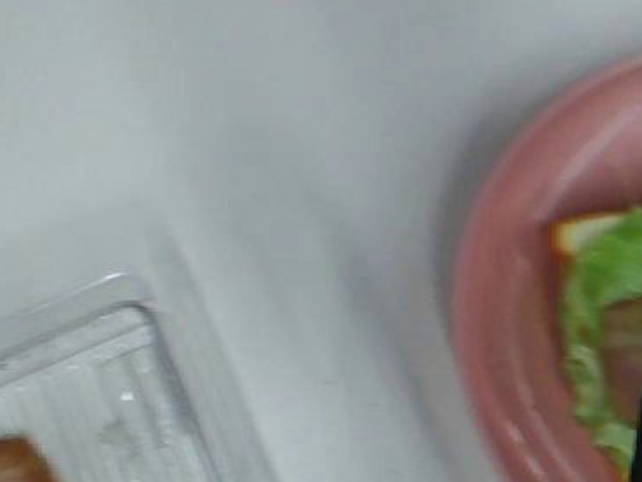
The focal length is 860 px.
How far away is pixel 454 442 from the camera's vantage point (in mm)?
329

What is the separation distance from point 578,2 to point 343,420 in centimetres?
18.7

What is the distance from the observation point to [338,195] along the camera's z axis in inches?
13.33

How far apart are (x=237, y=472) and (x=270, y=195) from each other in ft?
0.354

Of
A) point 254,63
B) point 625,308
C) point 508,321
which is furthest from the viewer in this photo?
point 254,63

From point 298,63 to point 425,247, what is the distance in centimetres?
9.0

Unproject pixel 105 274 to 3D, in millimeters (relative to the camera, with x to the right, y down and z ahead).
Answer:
(-86, 13, 340)

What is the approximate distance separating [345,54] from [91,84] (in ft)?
0.342

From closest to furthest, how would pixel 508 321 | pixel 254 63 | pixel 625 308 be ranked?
pixel 625 308 → pixel 508 321 → pixel 254 63

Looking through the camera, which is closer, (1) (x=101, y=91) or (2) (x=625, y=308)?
(2) (x=625, y=308)

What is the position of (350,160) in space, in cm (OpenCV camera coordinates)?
(1.2, -3.2, 33.9)

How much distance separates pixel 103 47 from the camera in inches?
13.71

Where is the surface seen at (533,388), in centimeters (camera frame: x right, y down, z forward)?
(7.8, 5.4, 32.0)

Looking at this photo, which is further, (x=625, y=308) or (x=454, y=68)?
(x=454, y=68)

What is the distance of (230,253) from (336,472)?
94 mm

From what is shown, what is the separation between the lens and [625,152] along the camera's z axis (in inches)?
12.86

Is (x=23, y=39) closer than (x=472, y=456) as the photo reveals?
No

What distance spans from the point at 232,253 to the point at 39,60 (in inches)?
4.46

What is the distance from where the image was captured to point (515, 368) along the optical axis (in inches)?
12.59

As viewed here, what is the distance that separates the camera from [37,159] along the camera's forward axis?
13.62 inches

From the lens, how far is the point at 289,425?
0.333m

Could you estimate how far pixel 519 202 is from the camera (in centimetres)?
32.1

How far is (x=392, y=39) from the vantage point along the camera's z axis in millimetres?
342
